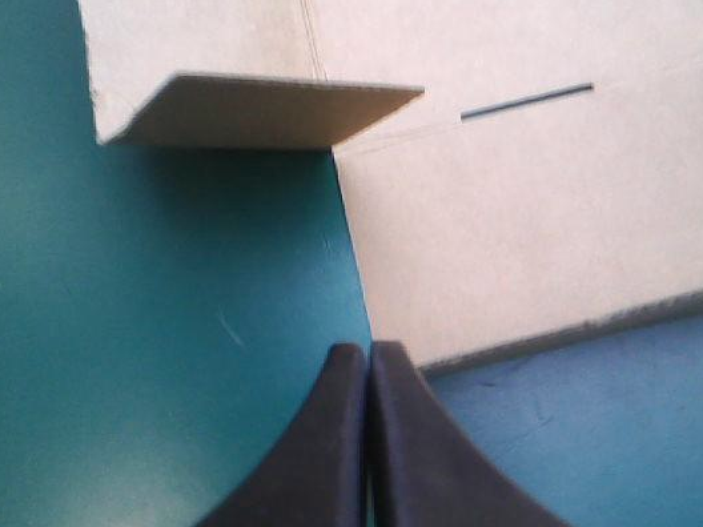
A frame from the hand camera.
how far away is pixel column 350, row 1 from the camera in this shot
29.8cm
how far away is pixel column 241, row 178 from the camera in this shot
28.9cm
how far away is pixel column 44, row 210 from the camera in this shot
29.4cm
how far away is pixel column 521, row 186 from the camera in this shot
27.8cm
how far away is pixel column 200, row 222 from the camera in this shot
28.7cm
how far away is pixel column 328, row 93 from the camera in this shot
20.3cm
Now find how far pixel column 330, row 312 is from pixel column 44, row 210.
13.5cm
